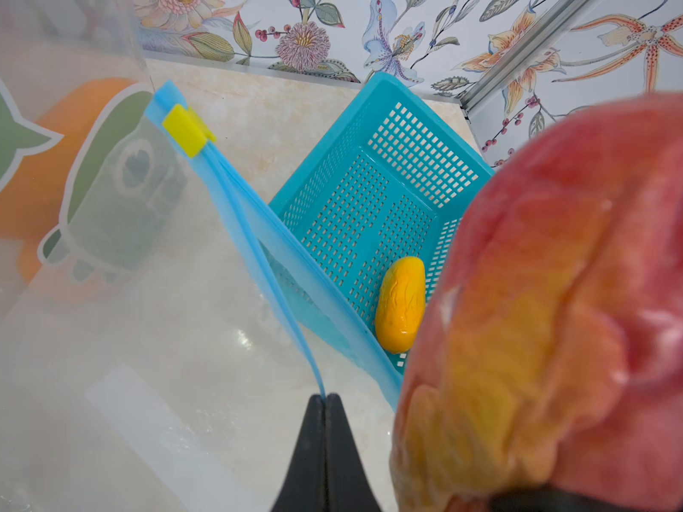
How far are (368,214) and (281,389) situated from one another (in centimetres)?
25.6

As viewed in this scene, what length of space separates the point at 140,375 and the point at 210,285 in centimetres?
10.0

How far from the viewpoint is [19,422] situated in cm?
21.5

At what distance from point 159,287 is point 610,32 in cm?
81.1

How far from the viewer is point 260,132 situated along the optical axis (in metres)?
0.405

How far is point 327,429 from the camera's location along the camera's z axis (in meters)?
0.078

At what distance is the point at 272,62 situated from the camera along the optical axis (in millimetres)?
468

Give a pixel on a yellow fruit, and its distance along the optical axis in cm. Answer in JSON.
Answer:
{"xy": [401, 305], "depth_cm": 35.5}

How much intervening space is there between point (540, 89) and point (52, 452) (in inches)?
35.50

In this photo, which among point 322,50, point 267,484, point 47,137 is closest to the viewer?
point 47,137

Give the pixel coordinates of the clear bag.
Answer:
(120, 310)

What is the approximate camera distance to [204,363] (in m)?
0.288

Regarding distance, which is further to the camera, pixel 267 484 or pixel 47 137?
pixel 267 484

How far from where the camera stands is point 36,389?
225mm

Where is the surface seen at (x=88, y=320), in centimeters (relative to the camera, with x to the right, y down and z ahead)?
(-23.4, 5.6, 25.4)

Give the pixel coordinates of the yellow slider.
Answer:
(185,130)

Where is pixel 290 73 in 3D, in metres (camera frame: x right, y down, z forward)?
(-0.090, -0.298, 0.489)

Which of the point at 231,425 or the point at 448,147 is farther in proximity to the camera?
the point at 448,147

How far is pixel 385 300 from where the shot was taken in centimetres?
36.2

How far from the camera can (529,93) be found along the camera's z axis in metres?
0.641

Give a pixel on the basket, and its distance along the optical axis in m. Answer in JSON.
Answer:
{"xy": [342, 208], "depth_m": 0.420}
